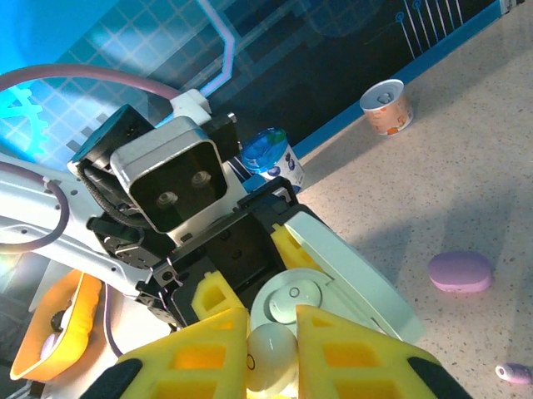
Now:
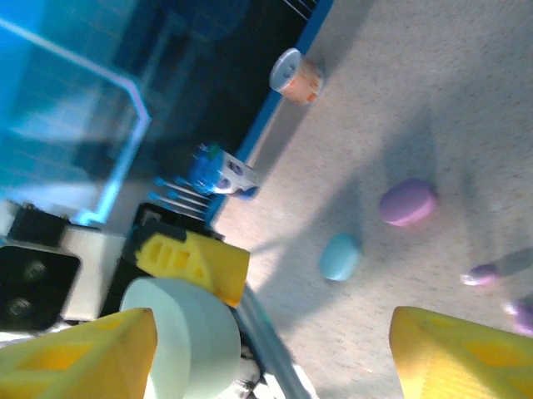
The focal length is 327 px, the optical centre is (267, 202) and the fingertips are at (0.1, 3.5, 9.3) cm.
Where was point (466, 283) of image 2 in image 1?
[498, 374]
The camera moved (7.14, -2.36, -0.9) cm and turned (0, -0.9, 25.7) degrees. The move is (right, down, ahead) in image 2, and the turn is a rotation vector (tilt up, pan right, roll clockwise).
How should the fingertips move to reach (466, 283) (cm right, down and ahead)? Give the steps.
Same point in image 1: (498, 374)
Lens distortion: small
With the camera's turn undone = (498, 374) rotated by (0, 0.9, -25.7) degrees = (558, 256)
Shift in x = 558 − 466 = 92 px
Pixels from centre = 558 − 267 = 291 px
Depth = (focal length × move right − pixels from centre × move ahead) ÷ shift = (327 × 7.14 − 291 × (-0.9)) ÷ 92 = (2334.78 − (-261.9)) ÷ 92 = 2596.68 ÷ 92 = 28.2 cm
Right of the camera ≈ 17.4 cm
Down from the camera ≈ 7.0 cm
Offset = (right, down, depth) − fingertips = (17.4, 7.0, 28.2) − (0.1, 3.5, 9.3) = (17.3, 3.5, 18.9) cm
Would closing now pinch that exact spot? no
